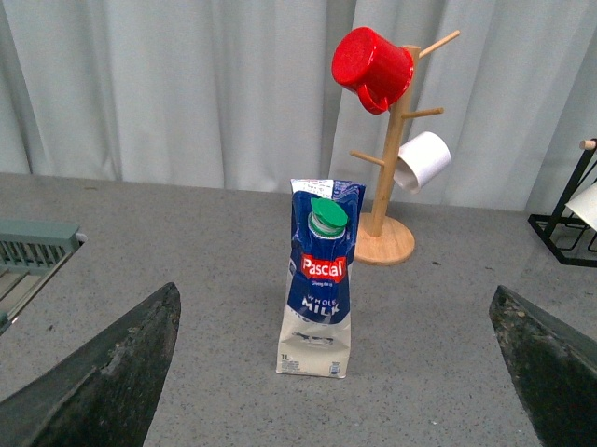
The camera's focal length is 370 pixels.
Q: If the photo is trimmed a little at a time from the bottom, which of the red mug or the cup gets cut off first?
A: the cup
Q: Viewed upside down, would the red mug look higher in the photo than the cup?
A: no
